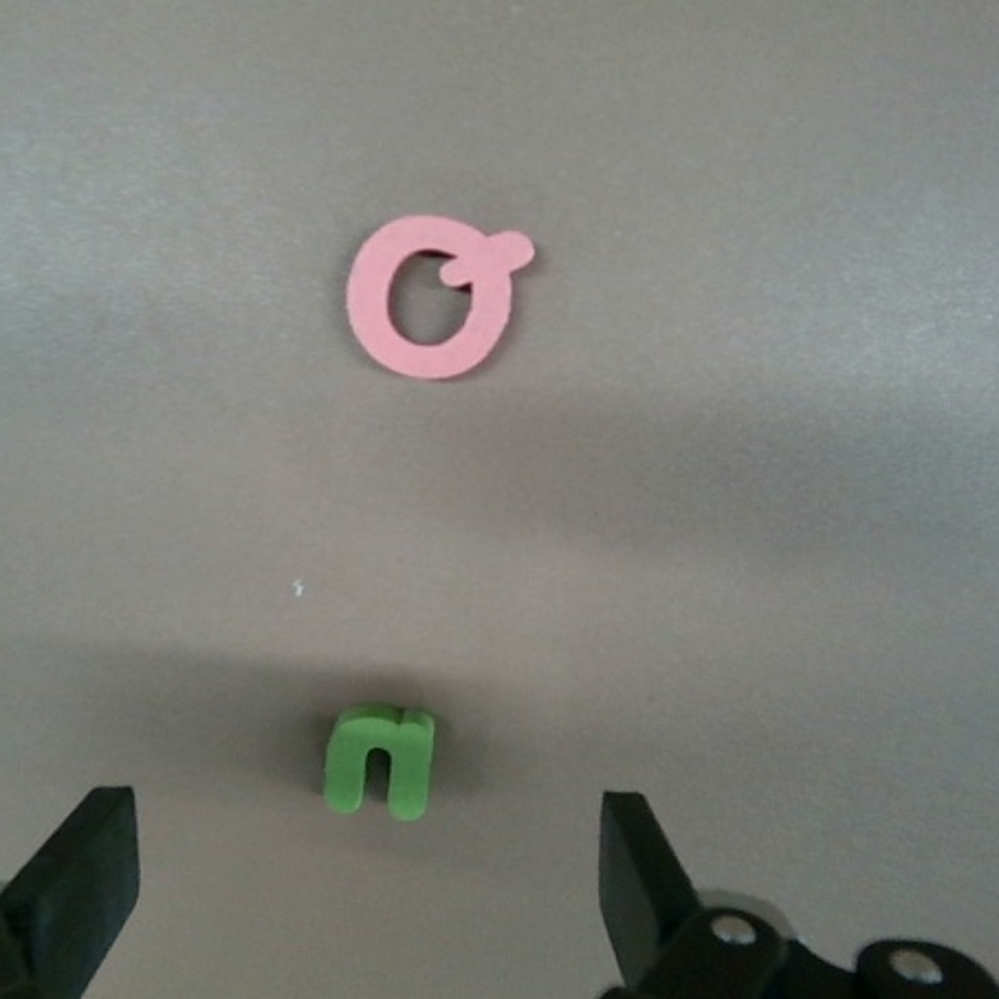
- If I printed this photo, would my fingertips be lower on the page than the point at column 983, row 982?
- No.
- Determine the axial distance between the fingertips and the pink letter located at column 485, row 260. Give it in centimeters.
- 1.5 cm or so.
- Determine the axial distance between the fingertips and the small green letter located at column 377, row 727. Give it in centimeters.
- 2.7 cm or so.
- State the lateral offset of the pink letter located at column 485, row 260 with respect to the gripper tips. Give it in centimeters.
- Roughly 2.3 cm right for the pink letter located at column 485, row 260.
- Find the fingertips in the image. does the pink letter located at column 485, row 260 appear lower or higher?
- The pink letter located at column 485, row 260 is higher in the image.
